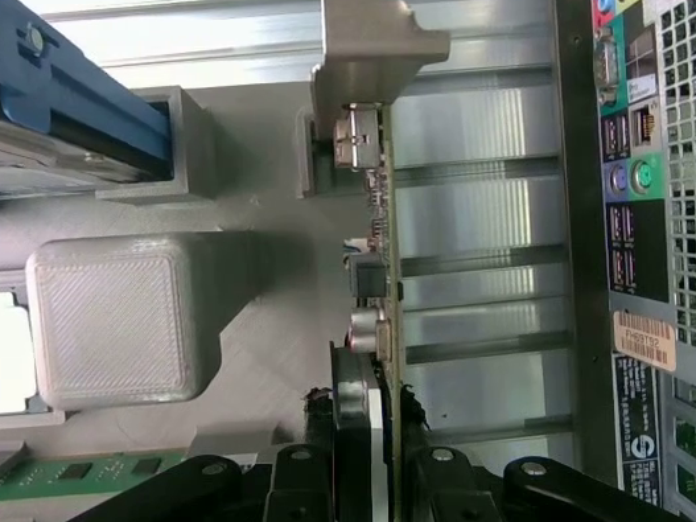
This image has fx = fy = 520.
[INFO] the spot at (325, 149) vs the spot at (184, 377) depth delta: 118 mm
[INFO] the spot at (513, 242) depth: 235 mm
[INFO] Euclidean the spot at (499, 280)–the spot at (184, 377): 179 mm
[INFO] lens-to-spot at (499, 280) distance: 236 mm
